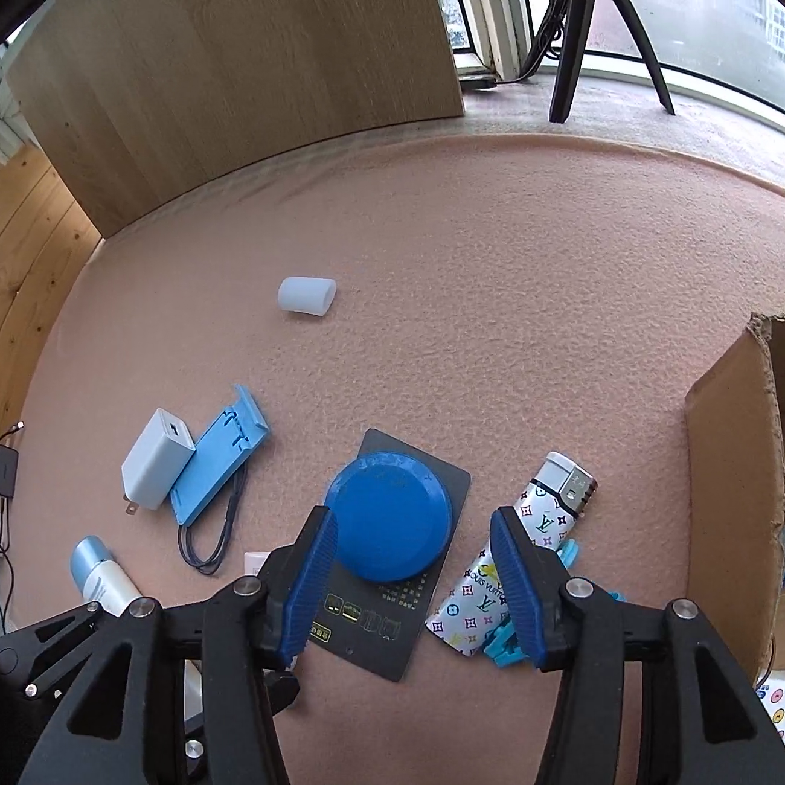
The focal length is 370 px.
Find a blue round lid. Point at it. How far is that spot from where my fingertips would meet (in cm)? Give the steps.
Where the fingertips would meet: at (414, 521), depth: about 12.9 cm
Blue round lid: at (387, 502), depth: about 13.4 cm
Forward = object depth - fingertip depth = 13.4 - 12.9 = 0.5 cm
Right of the fingertips: about -1.0 cm
Down from the fingertips: about -0.6 cm
Distance = sqrt(forward^2 + right^2 + down^2) = sqrt(0.5^2 + (-1.0)^2 + (-0.6)^2) = 1.3 cm
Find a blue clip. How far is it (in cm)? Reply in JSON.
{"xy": [240, 429], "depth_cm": 17.3}
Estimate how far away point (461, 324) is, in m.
0.168
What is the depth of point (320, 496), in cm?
15.8
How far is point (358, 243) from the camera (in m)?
0.203
